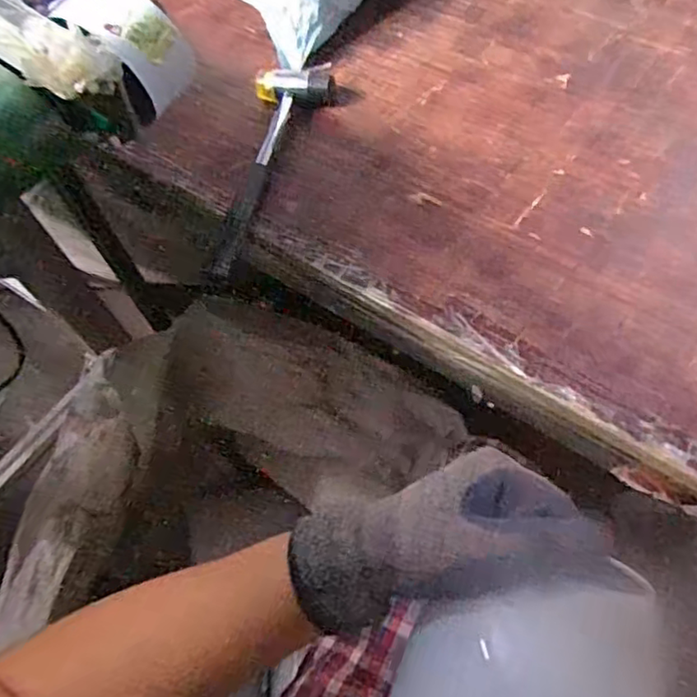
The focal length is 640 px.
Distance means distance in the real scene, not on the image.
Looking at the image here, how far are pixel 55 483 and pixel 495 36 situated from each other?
0.834m

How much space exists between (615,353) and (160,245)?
2.838 feet

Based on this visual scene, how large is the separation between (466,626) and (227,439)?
2.252 ft

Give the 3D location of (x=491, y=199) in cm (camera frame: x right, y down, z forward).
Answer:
(13.7, -14.2, 58.2)

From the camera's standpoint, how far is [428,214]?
1.919ft

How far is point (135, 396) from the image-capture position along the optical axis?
96.9 cm

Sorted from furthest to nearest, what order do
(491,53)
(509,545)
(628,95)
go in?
(491,53) → (628,95) → (509,545)

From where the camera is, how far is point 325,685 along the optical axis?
0.486 m

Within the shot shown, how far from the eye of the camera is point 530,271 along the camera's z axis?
530mm

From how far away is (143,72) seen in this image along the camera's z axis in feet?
1.486

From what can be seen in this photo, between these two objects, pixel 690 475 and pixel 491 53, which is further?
pixel 491 53

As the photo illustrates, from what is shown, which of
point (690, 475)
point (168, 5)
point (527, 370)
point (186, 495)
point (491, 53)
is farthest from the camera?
point (186, 495)

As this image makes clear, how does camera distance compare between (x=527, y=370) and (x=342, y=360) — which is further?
(x=342, y=360)

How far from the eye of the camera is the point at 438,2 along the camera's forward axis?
0.760 metres

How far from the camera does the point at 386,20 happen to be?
2.469 ft

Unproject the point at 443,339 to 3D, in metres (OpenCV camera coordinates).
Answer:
(0.079, -0.009, 0.512)

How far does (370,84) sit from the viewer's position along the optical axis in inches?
27.40

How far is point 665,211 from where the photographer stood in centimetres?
53.8

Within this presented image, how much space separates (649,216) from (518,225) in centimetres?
11.9

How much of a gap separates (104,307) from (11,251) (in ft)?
0.744

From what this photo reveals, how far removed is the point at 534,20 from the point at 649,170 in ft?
0.926

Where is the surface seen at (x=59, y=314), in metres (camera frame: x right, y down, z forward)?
(-0.486, -0.064, 1.161)
